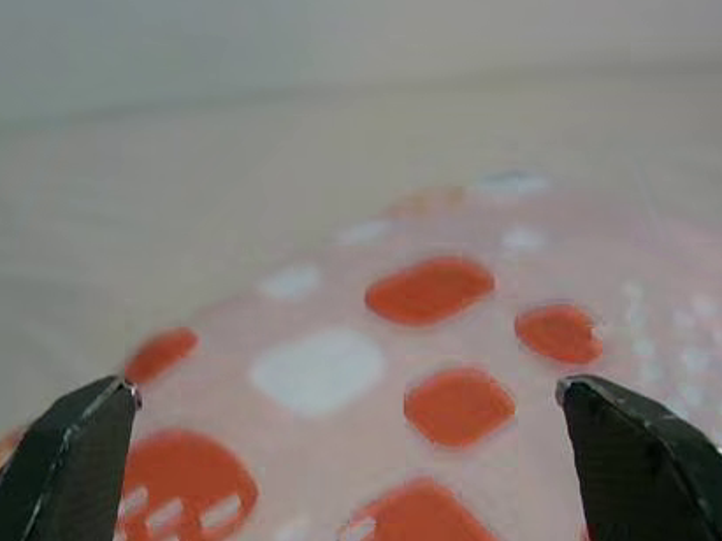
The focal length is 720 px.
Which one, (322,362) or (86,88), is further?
(86,88)

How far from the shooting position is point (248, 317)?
0.349 metres

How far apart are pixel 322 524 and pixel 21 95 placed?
69.9 cm

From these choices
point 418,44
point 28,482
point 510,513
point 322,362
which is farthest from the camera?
point 418,44

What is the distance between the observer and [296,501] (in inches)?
10.20

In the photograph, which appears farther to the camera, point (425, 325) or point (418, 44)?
point (418, 44)

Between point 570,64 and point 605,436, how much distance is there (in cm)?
91.7

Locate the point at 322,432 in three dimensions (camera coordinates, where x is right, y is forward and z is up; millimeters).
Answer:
(-16, 284, -66)

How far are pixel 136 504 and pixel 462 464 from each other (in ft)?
0.417

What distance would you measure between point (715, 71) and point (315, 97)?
1.791 feet

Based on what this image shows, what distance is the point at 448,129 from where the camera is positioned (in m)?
0.834

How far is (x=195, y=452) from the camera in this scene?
0.277m

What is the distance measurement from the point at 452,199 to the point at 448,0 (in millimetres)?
475

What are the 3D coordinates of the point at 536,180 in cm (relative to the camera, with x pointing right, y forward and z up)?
(11.7, 49.6, 6.0)

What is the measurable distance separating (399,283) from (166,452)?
0.483ft

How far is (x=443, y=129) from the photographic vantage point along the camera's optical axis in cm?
83.3

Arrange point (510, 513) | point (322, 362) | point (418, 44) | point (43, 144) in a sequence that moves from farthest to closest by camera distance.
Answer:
point (418, 44) > point (43, 144) > point (322, 362) > point (510, 513)

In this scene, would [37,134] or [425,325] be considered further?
[37,134]

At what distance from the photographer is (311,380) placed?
30.7 centimetres

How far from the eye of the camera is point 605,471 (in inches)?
3.87

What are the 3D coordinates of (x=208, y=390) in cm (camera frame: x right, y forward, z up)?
(-6.7, 30.5, -5.3)

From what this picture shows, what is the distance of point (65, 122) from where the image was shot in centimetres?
80.0

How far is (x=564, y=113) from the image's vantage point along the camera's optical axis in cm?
88.6
